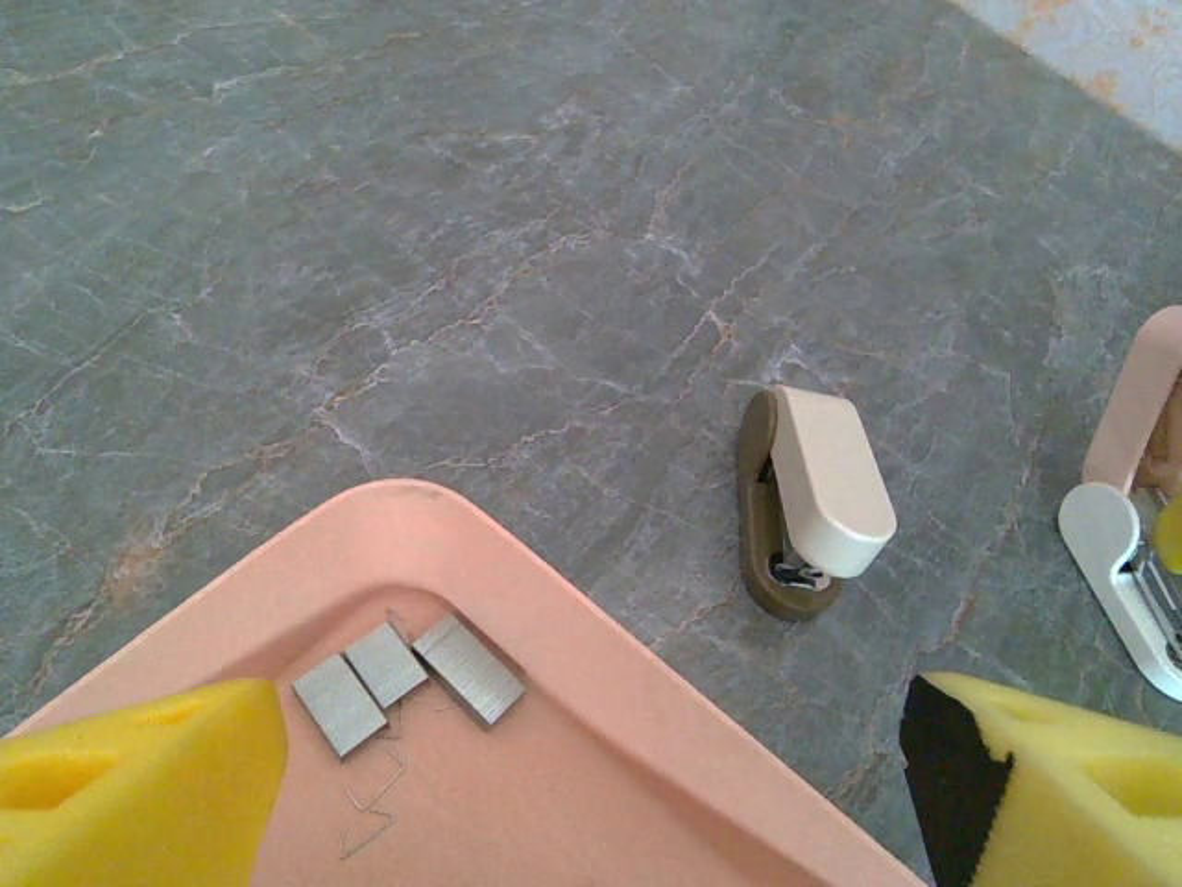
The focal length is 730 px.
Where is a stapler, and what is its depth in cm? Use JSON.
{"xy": [815, 503], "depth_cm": 17.6}
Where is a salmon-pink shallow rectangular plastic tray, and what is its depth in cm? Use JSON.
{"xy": [614, 777], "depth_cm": 16.7}
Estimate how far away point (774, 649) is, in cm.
19.6
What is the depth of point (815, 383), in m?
0.257
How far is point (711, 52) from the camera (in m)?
0.384
